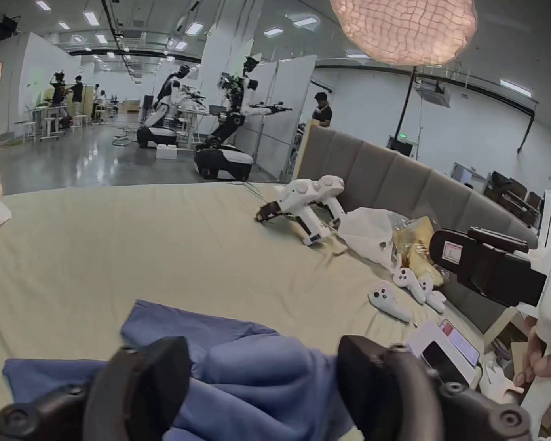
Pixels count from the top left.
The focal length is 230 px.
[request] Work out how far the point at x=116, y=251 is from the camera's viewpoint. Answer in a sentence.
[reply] The point at x=116, y=251 is at a depth of 1.4 ft.
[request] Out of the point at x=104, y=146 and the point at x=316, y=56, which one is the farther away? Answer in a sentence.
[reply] Of the point at x=104, y=146 and the point at x=316, y=56, the one sitting further away is the point at x=104, y=146.
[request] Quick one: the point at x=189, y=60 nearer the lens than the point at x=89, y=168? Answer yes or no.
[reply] no
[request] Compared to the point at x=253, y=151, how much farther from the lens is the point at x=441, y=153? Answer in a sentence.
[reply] Compared with the point at x=253, y=151, the point at x=441, y=153 is farther from the lens by 5.2 ft.
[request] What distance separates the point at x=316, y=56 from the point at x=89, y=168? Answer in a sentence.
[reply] The point at x=89, y=168 lies at a distance from the point at x=316, y=56 of about 10.1 ft.
